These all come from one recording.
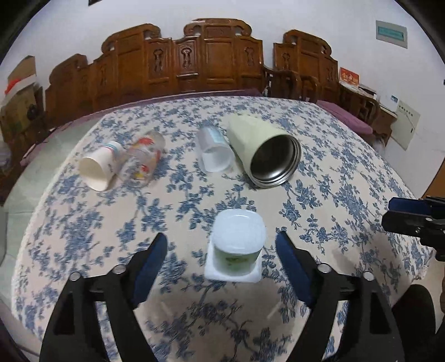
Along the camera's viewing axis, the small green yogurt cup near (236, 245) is 0.133 m out.
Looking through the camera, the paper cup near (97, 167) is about 0.227 m away.
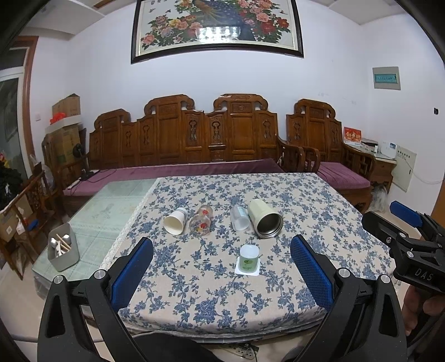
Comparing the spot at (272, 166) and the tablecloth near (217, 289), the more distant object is the spot at (272, 166).
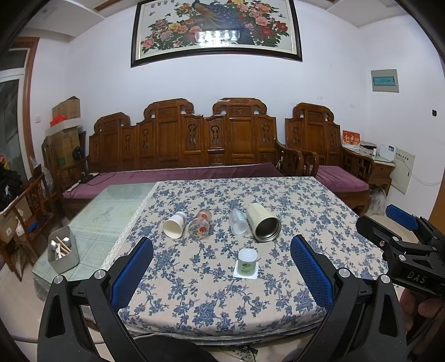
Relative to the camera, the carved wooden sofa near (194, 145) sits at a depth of 1.575 m.
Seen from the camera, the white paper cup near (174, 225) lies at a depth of 0.525 m.
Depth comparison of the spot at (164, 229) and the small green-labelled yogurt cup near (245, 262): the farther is the spot at (164, 229).
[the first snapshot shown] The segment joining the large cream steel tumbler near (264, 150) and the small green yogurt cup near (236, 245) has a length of 0.185 m.
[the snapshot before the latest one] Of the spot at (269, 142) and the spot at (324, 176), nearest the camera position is the spot at (324, 176).
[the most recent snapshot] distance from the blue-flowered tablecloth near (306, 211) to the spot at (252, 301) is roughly 0.457 m
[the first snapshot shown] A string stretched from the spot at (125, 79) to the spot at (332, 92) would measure 1.822 m.
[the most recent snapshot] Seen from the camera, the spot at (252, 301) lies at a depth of 0.330 m.
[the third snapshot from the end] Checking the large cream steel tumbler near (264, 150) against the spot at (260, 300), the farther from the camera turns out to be the large cream steel tumbler near (264, 150).
